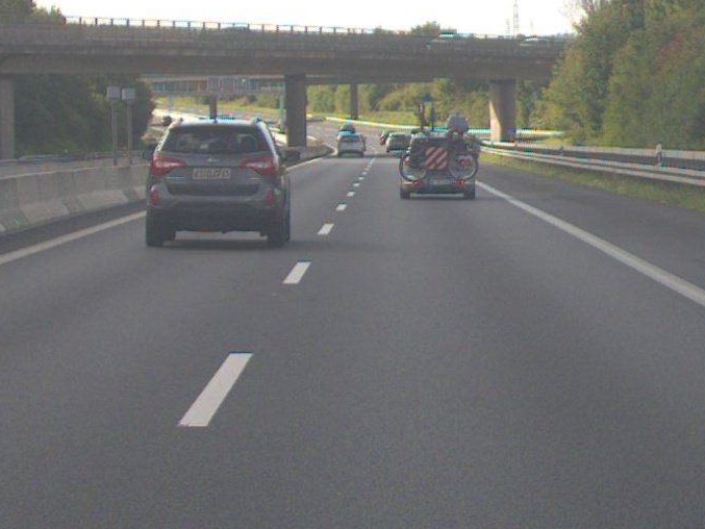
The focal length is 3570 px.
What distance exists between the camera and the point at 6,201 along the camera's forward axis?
50.1 m

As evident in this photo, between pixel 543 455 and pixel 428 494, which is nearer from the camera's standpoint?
pixel 428 494

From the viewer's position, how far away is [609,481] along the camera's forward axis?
15466 mm

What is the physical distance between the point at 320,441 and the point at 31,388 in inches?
150

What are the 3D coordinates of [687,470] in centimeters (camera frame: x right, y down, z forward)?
(150, 92, 1598)

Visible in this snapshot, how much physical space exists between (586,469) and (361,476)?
1.08 metres

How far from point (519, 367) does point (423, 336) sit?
3.02 meters

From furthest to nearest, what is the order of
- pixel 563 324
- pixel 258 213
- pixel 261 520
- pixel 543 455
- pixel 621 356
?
pixel 258 213 → pixel 563 324 → pixel 621 356 → pixel 543 455 → pixel 261 520

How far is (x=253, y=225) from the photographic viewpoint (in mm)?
46034

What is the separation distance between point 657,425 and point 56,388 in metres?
4.12

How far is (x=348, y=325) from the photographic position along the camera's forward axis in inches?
1097

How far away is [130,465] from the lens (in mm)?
16376

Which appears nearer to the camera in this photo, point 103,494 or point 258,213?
point 103,494

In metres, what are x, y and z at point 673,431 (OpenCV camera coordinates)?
(1.62, 0.84, 18.05)

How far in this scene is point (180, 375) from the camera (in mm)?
22165

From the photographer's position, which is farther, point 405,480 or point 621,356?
point 621,356

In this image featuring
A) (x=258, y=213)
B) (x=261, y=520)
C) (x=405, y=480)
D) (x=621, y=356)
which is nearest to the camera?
(x=261, y=520)

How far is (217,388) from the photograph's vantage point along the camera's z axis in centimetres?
2103

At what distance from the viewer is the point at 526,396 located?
2042 centimetres

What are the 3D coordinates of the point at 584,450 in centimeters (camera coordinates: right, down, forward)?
(111, 89, 1711)

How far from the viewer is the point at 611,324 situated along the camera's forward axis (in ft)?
91.5

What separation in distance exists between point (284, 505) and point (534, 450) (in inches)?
99.2

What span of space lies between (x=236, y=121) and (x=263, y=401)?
25986mm
